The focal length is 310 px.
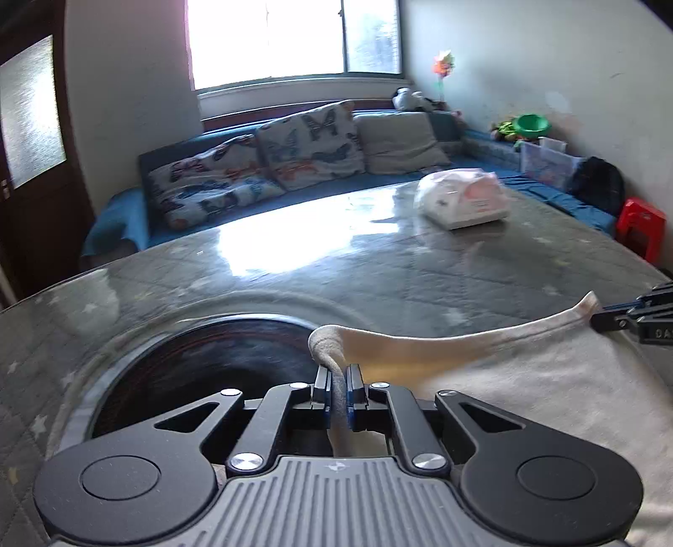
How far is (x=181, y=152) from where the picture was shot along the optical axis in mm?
1382

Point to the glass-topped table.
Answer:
(293, 269)

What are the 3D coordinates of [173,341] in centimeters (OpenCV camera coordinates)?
(-14.6, 4.0, 24.7)

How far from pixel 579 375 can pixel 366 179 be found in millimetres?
1653

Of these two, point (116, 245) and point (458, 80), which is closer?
point (116, 245)

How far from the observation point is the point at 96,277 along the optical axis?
0.348m

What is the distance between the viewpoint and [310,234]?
0.392 meters

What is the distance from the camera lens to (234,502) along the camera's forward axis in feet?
0.151

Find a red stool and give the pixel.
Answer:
(639, 227)

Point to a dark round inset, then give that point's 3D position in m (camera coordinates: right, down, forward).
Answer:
(202,362), at (-0.109, 0.053, 0.228)

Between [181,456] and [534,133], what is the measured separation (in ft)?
7.285

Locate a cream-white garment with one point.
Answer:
[525,387]

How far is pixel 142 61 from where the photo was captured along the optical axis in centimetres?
107.2

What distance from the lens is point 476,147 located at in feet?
6.557

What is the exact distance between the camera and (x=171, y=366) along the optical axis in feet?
0.738

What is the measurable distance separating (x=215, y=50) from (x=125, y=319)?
249.3 cm

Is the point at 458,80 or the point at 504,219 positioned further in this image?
the point at 458,80

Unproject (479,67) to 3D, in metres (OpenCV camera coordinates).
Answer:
(1.106, -1.791, 1.784)

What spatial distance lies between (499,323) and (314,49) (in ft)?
9.263

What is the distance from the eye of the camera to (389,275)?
1.005ft

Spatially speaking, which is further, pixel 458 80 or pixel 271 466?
pixel 458 80
